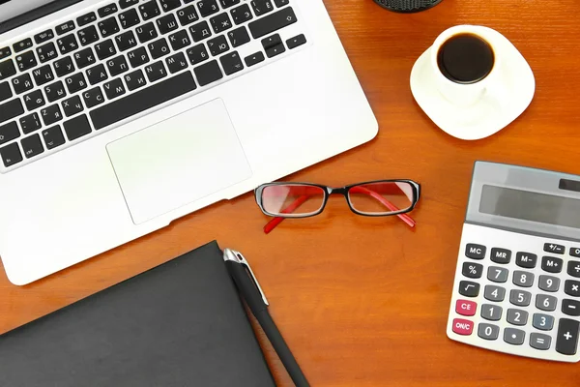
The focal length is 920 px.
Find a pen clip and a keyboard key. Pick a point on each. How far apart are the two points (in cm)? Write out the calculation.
Pen clip: pixel (246, 264), depth ≈ 76.0 cm
Keyboard key: pixel (142, 100), depth ≈ 78.7 cm
Gap across the image ≈ 16.5 cm
Depth gap = 78.7 - 76.0 = 2.7 cm
Total distance = √(gap across the image² + depth gap²) = √(16.5² + 2.7²) = 16.7 cm
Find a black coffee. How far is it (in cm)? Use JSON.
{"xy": [465, 58], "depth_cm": 72.5}
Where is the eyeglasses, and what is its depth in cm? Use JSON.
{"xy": [353, 193], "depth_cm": 77.7}
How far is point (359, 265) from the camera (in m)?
0.766
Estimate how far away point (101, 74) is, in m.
0.791
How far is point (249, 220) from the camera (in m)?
0.785
